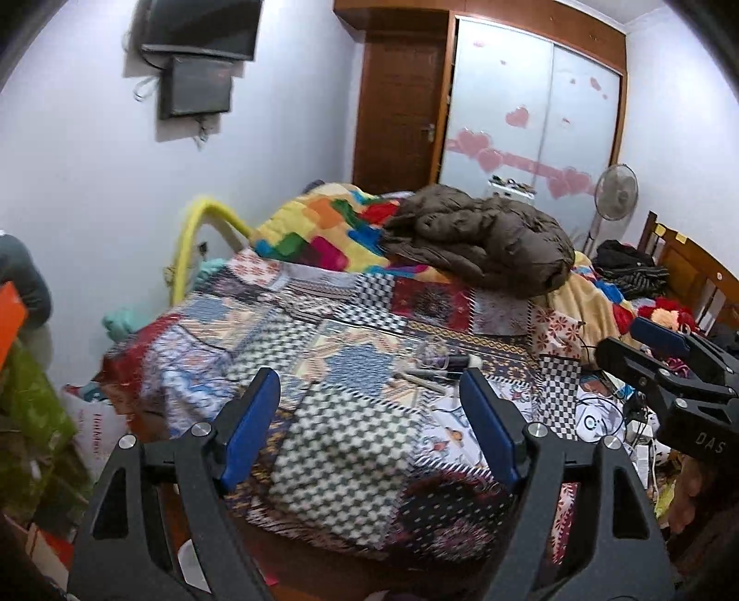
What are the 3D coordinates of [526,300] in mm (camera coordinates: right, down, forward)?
(399, 7, 647)

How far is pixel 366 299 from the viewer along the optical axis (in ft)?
2.436

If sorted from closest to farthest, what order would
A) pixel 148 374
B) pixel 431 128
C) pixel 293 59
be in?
pixel 148 374 < pixel 293 59 < pixel 431 128

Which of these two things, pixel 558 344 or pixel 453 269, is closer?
pixel 558 344

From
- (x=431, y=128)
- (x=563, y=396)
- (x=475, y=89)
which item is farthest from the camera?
(x=431, y=128)

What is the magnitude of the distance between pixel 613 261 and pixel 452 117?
1559mm

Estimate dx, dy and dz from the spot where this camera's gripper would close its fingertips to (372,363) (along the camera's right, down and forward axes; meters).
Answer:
(0.005, 0.087, 0.386)

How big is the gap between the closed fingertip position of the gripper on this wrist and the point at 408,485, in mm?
332

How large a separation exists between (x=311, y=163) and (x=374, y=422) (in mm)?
2272

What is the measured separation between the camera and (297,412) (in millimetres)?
413

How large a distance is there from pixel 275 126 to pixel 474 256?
162.7cm

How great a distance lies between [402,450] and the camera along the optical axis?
37.2 cm

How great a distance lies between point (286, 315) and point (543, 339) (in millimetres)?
602

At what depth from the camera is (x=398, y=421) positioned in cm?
41.7

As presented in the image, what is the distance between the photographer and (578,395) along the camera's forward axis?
0.551 meters

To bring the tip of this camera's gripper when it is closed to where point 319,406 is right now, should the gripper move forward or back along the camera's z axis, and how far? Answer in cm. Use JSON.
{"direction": "forward", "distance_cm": 29.8}

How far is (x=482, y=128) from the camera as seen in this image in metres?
1.795

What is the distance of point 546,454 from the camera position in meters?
0.063

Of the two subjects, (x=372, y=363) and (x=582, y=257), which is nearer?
(x=372, y=363)

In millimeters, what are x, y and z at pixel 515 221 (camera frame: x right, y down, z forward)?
(348, -184, 601)

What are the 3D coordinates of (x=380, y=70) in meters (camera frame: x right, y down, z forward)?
(0.103, -2.307, 2.201)

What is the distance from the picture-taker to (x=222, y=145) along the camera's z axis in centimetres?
119.5

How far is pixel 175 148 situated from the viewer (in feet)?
3.000

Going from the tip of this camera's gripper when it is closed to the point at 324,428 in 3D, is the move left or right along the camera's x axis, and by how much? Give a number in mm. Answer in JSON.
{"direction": "left", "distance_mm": 68}

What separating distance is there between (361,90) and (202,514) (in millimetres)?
3204

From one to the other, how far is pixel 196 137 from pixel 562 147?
2.495m

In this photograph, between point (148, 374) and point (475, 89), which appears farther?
point (475, 89)
